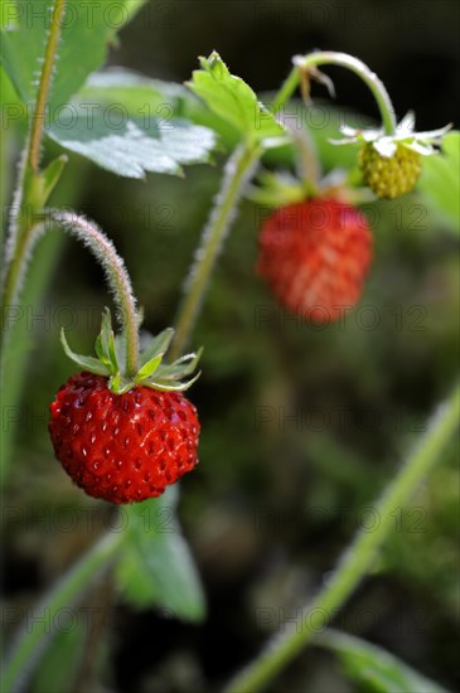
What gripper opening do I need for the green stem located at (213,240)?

0.002 m

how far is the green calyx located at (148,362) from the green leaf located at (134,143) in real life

0.026 m

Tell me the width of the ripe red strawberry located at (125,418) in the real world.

0.014 m

